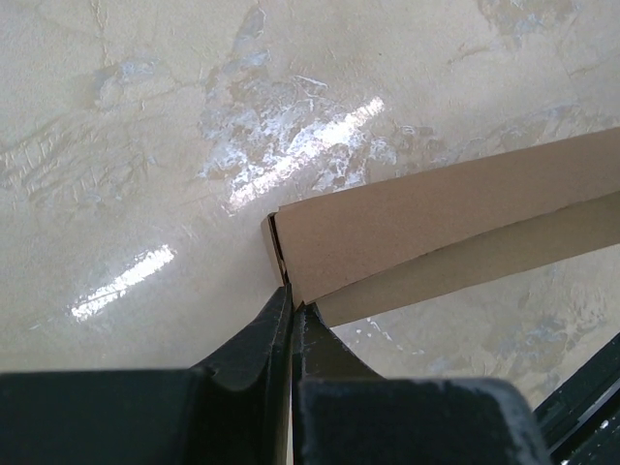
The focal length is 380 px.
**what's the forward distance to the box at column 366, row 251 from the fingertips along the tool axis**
1.4 cm

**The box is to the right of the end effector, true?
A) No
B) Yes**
B) Yes

